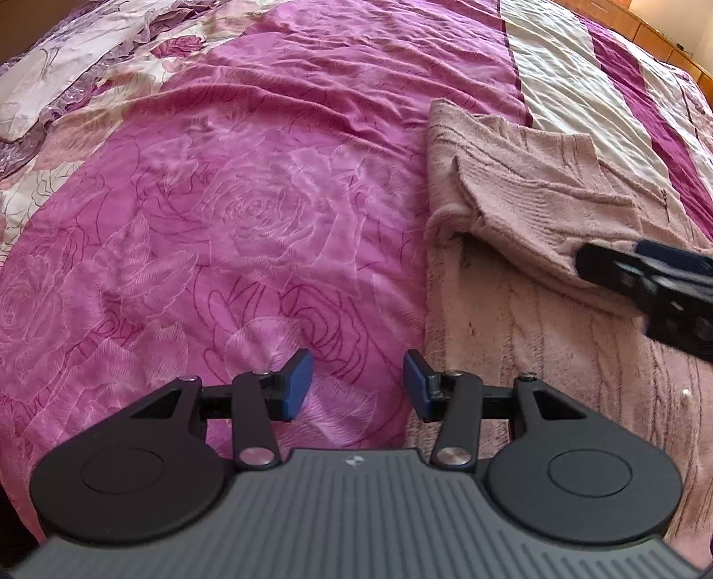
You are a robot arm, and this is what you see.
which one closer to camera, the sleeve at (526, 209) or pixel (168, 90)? The sleeve at (526, 209).
